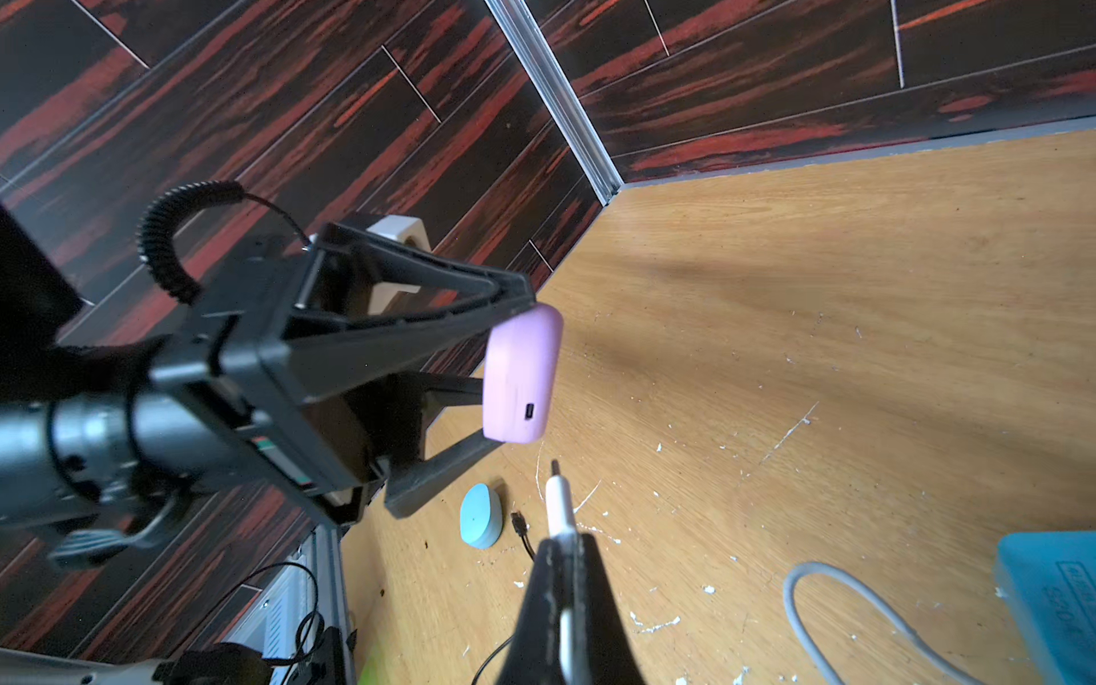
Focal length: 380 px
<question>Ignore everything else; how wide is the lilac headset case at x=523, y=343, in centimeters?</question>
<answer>2.5 centimeters</answer>
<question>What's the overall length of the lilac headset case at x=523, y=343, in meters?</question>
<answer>0.048 meters</answer>
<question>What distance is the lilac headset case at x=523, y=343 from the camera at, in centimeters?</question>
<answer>12.9 centimeters</answer>
